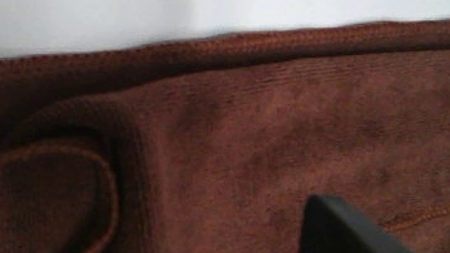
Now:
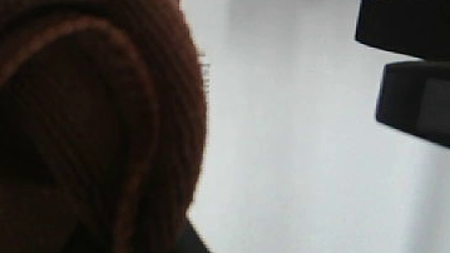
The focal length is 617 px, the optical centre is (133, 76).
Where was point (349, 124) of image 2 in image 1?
out of view
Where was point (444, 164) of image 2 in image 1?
out of view
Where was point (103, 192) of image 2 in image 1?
moved
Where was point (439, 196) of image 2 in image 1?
out of view
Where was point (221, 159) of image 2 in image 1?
out of view
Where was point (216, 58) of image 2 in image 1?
out of view
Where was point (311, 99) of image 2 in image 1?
out of view
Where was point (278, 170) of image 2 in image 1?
out of view
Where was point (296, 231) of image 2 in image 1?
out of view
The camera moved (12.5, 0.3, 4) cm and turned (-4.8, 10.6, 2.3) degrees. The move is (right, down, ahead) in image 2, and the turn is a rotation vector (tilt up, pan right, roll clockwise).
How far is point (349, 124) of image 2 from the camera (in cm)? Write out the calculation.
Same point in image 1: out of view, so can't triangulate
Depth by eye ≈ 39.6 cm
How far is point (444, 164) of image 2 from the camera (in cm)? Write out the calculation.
Same point in image 1: out of view, so can't triangulate
Depth by eye ≈ 50.4 cm
